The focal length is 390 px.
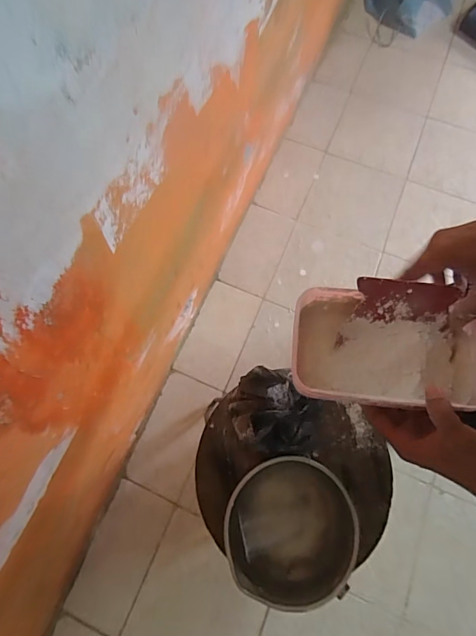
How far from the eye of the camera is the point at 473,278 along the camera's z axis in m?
0.356

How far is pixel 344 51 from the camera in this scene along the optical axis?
1.469m

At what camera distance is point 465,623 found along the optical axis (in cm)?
105.5

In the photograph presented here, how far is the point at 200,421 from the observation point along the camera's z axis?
1.179 metres

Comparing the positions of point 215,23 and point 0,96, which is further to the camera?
point 215,23

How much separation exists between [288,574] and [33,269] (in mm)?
600

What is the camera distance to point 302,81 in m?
1.361

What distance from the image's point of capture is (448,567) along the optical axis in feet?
3.528

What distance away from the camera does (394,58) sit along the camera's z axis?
149.1cm

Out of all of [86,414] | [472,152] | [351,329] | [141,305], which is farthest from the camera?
[472,152]

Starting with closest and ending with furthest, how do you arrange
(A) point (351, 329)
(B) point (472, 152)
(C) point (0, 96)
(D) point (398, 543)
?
(C) point (0, 96) → (A) point (351, 329) → (D) point (398, 543) → (B) point (472, 152)

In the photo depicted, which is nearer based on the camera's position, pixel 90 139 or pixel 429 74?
pixel 90 139

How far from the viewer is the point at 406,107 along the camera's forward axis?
4.697 ft

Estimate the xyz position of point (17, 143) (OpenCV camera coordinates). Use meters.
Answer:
(-0.168, -0.134, 0.284)

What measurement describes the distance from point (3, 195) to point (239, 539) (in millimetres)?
565

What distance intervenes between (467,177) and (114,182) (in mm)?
1444

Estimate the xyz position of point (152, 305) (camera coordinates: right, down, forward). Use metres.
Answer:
(-0.176, -0.031, 0.822)

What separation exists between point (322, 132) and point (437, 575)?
138.8cm

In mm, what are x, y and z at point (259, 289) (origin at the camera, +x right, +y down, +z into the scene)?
(70, -99, 1254)

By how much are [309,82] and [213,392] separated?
3.967 ft

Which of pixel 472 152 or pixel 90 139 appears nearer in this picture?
pixel 90 139

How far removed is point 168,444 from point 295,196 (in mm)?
890

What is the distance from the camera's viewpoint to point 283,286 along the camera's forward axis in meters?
1.257
